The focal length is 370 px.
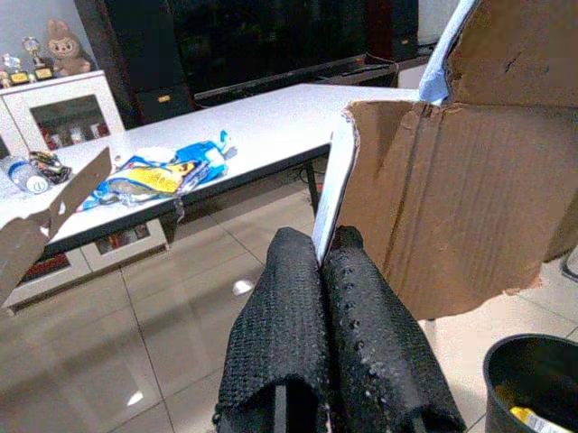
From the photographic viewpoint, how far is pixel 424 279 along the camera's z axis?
16.9 centimetres

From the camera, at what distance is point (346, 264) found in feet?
0.250

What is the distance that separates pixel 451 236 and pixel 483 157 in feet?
0.121

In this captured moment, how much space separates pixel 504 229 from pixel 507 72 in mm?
82

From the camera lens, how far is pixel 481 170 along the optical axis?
151 mm

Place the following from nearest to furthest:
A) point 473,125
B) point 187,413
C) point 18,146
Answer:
1. point 473,125
2. point 187,413
3. point 18,146

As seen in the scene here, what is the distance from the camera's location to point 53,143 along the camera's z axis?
1417 millimetres

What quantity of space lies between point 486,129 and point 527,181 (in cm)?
4.6

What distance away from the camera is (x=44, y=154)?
0.775 meters

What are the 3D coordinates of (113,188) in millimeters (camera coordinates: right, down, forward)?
(-277, -39, 568)

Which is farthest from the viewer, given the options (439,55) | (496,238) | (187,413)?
(187,413)

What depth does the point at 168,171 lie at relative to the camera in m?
0.564

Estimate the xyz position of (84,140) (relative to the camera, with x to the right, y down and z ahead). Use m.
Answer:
(-0.834, -0.294, 1.471)

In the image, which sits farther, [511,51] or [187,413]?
[187,413]

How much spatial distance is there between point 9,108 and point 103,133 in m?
0.310

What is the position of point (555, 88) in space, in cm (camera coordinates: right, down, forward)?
(10.1, -4.7, 13.8)

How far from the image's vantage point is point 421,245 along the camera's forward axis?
6.22 inches

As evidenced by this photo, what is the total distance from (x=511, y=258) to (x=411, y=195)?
84 millimetres

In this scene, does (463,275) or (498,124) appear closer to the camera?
(498,124)

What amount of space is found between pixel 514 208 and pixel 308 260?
0.137 meters

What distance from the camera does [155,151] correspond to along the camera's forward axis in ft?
2.313

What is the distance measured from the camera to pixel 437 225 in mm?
156

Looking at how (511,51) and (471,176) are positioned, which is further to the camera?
(471,176)
